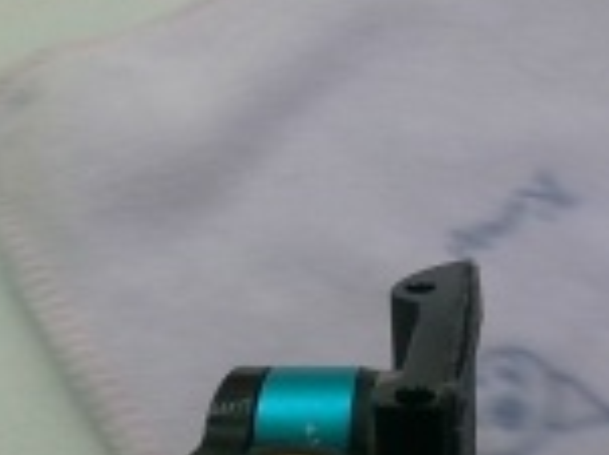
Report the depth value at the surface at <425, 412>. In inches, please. About 2.9 inches.
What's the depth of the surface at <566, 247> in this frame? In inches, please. I'd say 6.4 inches.
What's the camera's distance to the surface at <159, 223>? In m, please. Around 0.170 metres.
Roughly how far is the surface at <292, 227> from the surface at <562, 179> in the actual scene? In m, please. About 0.054 metres.
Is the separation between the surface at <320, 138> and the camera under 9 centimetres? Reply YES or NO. NO
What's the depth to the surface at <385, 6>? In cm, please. About 19.4 centimetres.
